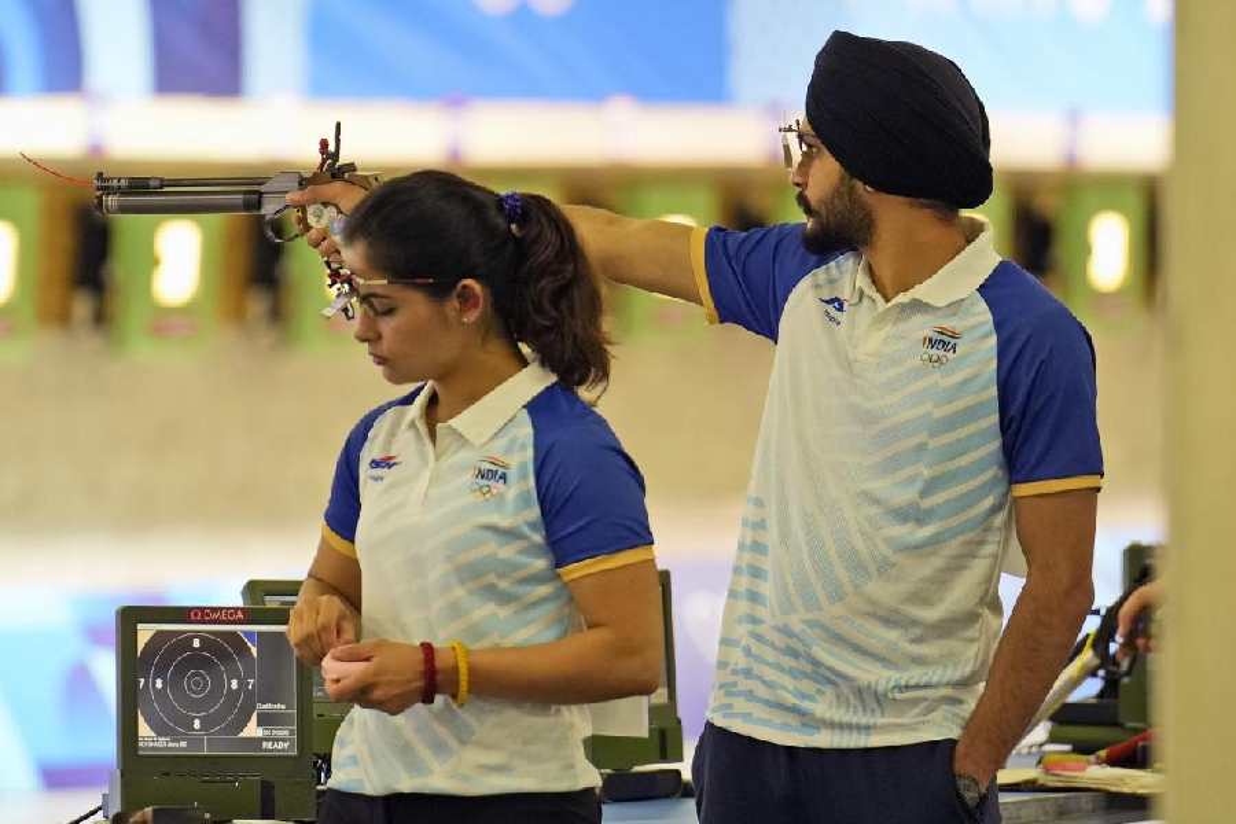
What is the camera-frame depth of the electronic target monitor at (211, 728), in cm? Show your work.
Edge pixels: (216, 605), (216, 822)
Physical size across the line of sight ≈ 27.2 cm
Apparent size = 822 - 605 = 217 px
Focal length ≈ 8030 px
Distance = focal length * physical size / apparent size = 8030 * 27.2 / 217 = 1006.5 cm
